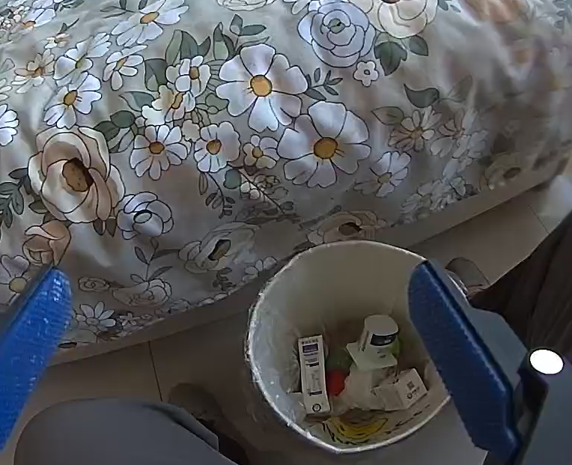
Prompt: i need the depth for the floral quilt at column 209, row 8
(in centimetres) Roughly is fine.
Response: The floral quilt at column 209, row 8 sits about 40 centimetres away.

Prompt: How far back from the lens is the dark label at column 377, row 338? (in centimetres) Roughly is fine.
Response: I'd say 64 centimetres.

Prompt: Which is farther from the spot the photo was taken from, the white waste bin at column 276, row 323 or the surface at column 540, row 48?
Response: The white waste bin at column 276, row 323, I'd say.

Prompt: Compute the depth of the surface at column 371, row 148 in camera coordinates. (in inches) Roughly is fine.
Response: It's 16 inches away.

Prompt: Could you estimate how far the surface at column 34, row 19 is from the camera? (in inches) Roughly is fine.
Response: About 19 inches.

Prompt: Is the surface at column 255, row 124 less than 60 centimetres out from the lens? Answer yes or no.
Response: yes

